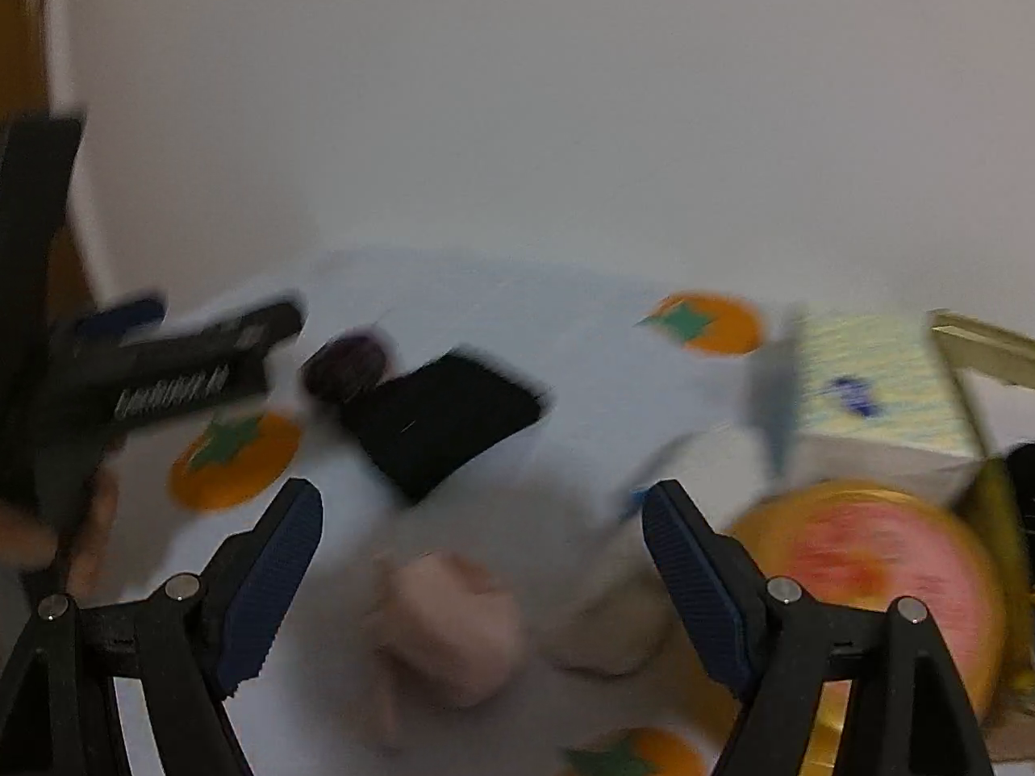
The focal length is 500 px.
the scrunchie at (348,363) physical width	0.050 m
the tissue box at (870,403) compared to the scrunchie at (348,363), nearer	the tissue box
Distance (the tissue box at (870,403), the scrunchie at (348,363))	0.252 m
